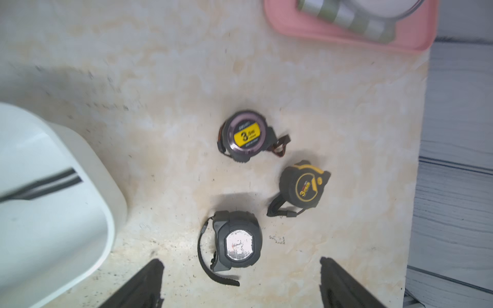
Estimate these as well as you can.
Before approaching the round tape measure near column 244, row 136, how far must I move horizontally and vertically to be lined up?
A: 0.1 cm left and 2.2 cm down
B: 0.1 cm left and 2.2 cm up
B
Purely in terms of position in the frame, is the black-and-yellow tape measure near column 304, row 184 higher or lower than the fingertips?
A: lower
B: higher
B
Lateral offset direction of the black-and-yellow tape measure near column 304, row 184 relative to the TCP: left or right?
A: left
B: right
B
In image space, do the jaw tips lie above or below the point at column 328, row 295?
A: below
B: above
B
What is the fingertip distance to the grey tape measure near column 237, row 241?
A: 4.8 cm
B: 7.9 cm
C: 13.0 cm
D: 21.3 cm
C
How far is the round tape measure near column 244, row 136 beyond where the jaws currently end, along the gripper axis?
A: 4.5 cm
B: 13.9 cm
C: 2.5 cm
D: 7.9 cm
B
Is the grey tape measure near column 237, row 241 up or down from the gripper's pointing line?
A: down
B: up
A
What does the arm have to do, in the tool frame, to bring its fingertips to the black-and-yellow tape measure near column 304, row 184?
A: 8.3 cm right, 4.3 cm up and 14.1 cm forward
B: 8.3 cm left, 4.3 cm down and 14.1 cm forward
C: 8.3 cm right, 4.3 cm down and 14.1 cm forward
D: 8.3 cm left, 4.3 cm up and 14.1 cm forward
C
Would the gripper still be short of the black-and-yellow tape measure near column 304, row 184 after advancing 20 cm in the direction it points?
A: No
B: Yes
A
